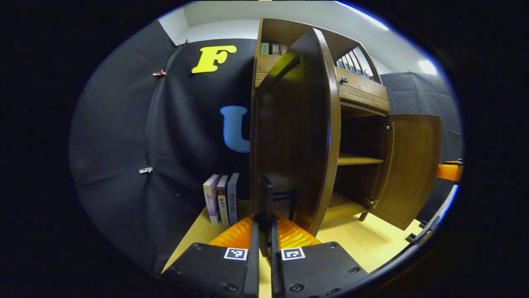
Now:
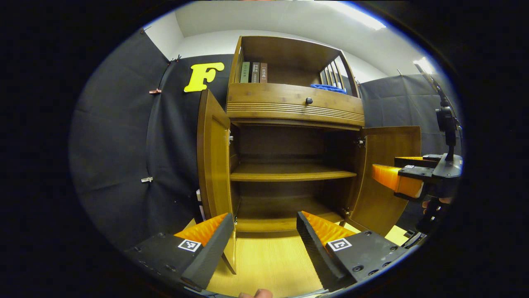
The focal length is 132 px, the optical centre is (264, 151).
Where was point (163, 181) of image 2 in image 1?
[164, 172]
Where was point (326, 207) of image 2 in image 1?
[347, 198]
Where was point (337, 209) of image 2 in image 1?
[360, 199]
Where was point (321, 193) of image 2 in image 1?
[338, 184]
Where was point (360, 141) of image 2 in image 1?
[387, 127]
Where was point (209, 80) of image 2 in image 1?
[220, 61]
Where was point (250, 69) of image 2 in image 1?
[270, 49]
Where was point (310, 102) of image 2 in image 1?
[345, 81]
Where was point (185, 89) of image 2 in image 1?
[193, 70]
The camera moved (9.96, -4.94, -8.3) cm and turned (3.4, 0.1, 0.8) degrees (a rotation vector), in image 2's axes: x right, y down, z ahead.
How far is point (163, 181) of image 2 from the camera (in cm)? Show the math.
Same point in image 1: (164, 172)
Lens distortion: too large to triangulate
Estimated depth: about 74.8 cm
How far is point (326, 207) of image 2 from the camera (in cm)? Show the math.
Same point in image 1: (347, 198)
Lens distortion: too large to triangulate
Estimated depth: about 66.1 cm
